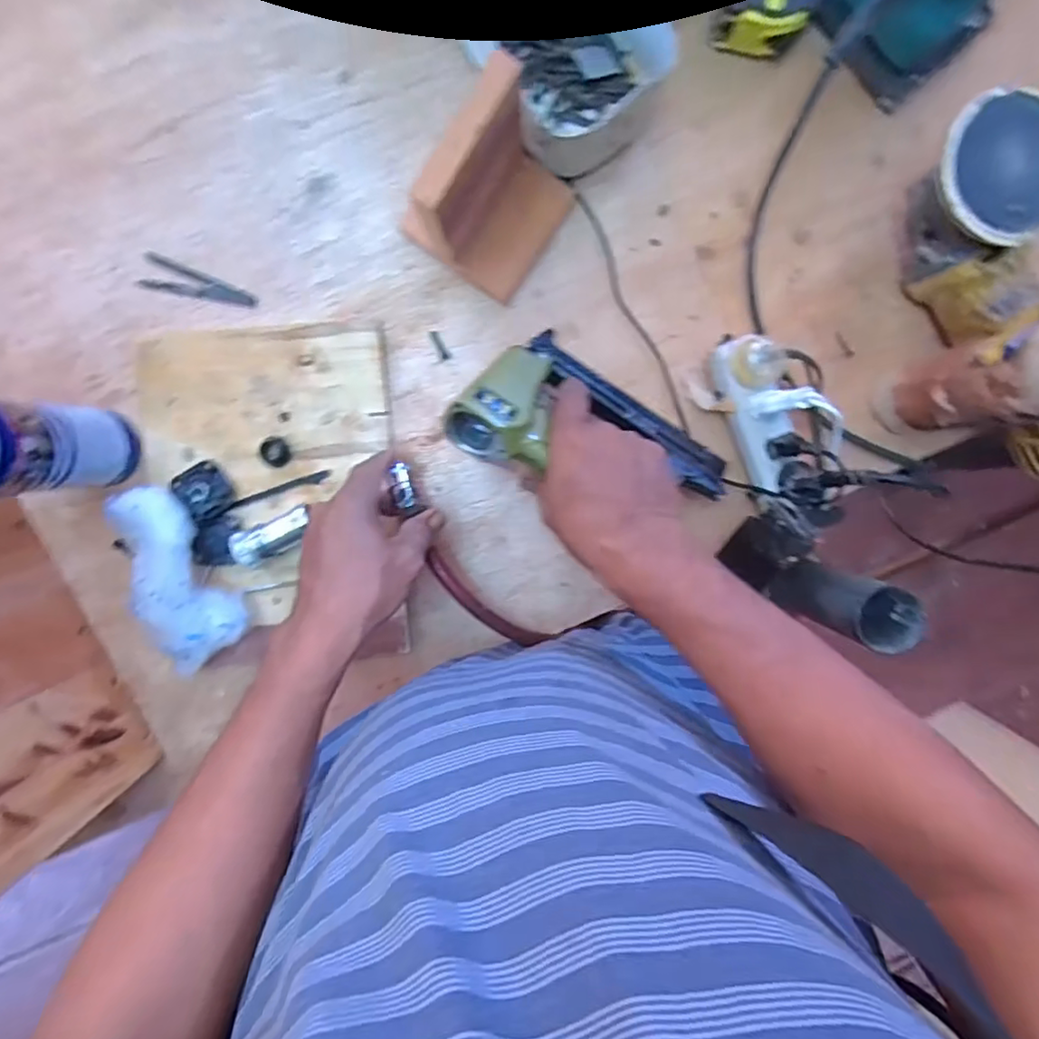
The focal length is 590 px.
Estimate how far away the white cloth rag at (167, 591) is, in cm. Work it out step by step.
Edges: (114, 495), (217, 654)
Actual size across the line of sight ≈ 15.5 cm
Size in pixels = sqrt((217 - 114)^2 + (654 - 495)^2) = 189 px
Distance = focal length * actual size / size in pixels = 590 * 15.5 / 189 = 48.4 cm
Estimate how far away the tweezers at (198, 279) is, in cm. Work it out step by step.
Edges: (146, 260), (256, 297)
Actual size across the line of sight ≈ 9.6 cm
Size in pixels = sqrt((256 - 146)^2 + (297 - 260)^2) = 116 px
Distance = focal length * actual size / size in pixels = 590 * 9.6 / 116 = 48.8 cm
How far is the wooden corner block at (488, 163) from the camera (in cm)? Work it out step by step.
Edges: (518, 64), (410, 239)
Actual size across the line of sight ≈ 14.8 cm
Size in pixels = sqrt((518 - 410)^2 + (239 - 64)^2) = 206 px
Distance = focal length * actual size / size in pixels = 590 * 14.8 / 206 = 42.4 cm
